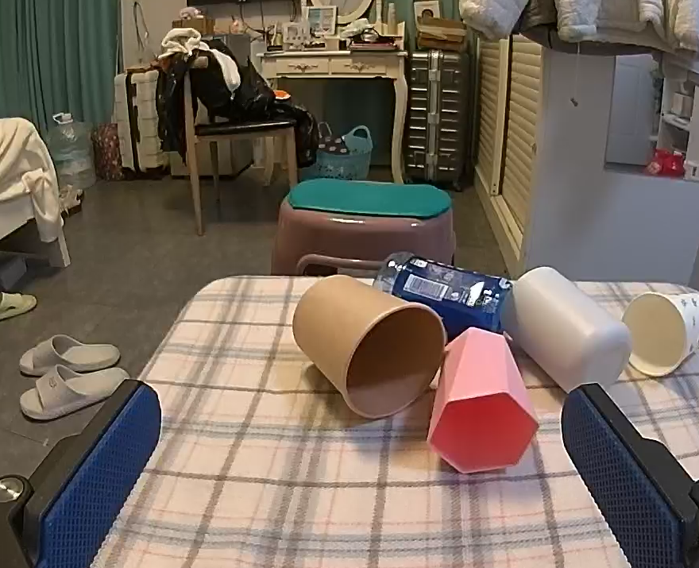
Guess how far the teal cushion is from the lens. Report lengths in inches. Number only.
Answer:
35.4
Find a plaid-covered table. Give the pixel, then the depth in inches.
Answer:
(x=299, y=514), 10.5in
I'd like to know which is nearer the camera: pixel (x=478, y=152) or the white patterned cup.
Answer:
white patterned cup
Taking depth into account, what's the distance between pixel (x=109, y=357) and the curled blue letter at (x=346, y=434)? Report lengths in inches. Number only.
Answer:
not found
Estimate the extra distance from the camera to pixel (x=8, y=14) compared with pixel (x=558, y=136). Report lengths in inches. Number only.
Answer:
52.9
